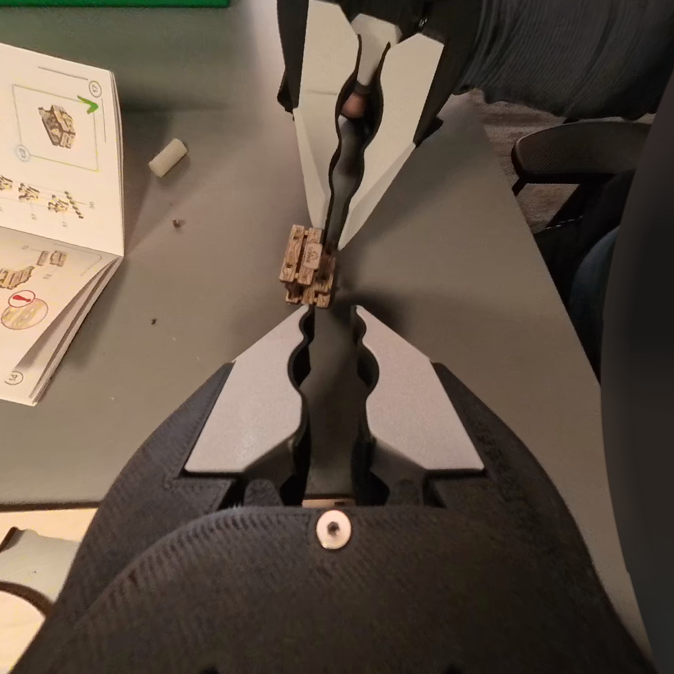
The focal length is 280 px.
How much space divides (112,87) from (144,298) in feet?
0.33

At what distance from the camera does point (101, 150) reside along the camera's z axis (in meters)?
0.15

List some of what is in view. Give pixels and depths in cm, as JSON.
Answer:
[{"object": "open instruction booklet", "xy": [54, 226], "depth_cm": 16.3}, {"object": "chair", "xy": [583, 153], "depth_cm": 35.1}, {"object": "small wooden crate-like assembly", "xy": [304, 260], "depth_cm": 14.7}, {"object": "grey table", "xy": [175, 383], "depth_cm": 14.7}]

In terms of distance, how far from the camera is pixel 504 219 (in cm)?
20.3

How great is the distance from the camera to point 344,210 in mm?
152

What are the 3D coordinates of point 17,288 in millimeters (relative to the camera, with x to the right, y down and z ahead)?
(-160, -24, 142)

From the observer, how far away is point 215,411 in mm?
78

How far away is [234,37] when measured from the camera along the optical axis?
246 millimetres

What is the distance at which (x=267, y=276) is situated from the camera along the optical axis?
0.17 metres

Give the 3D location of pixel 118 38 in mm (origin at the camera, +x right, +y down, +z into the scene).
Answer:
(-180, -245, 232)

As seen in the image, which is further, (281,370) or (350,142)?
(350,142)

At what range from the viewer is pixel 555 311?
18.1 cm

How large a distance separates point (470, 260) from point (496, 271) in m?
0.02

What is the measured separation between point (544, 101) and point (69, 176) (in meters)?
0.35

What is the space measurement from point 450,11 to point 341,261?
121mm

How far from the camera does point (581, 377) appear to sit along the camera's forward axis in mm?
167

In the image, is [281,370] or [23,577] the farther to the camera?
[23,577]

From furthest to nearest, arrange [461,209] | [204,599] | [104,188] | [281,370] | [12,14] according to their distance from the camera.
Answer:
[12,14], [461,209], [104,188], [281,370], [204,599]
